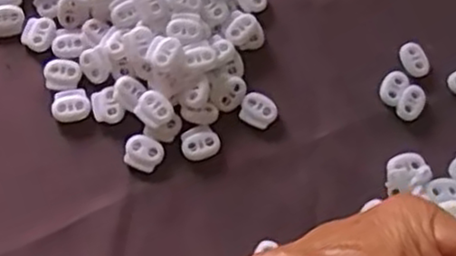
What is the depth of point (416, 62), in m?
0.420
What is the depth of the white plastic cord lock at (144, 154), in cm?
38.9
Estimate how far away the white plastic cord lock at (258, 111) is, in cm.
40.5
